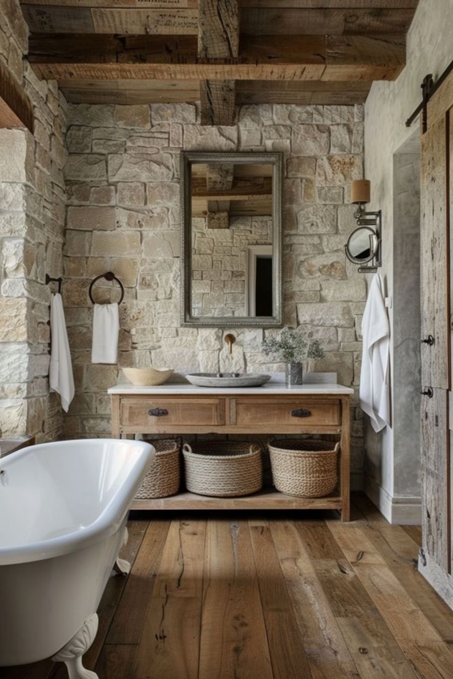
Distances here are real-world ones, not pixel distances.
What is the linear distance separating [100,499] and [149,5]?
258 centimetres

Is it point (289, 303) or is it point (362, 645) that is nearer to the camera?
point (362, 645)

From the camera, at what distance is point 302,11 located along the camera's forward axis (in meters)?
3.09

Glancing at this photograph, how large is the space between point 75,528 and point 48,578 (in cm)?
117

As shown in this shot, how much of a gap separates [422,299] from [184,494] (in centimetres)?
187

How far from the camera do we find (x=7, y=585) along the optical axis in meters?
1.36

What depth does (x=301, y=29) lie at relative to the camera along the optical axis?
10.4 ft

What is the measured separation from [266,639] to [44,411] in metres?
2.04

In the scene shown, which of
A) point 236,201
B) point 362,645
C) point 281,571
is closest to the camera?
point 362,645

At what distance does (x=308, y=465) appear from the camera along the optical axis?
341 cm

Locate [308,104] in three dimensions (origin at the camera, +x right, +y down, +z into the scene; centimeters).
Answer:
(59, -169, 400)

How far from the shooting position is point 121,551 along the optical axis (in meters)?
2.95

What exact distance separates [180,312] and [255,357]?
63 cm

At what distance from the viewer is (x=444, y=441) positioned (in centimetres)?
238

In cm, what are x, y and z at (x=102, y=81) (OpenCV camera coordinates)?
(-83, -172, 371)

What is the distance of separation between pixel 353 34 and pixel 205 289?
1818 mm

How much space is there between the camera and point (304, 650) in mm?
1958

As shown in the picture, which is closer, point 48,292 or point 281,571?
point 281,571

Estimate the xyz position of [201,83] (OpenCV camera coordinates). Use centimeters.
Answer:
(-16, -164, 356)

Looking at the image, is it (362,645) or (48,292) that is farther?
(48,292)

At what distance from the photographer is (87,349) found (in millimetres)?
3965

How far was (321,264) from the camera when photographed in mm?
4004

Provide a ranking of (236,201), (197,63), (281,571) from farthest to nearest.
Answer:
1. (236,201)
2. (197,63)
3. (281,571)
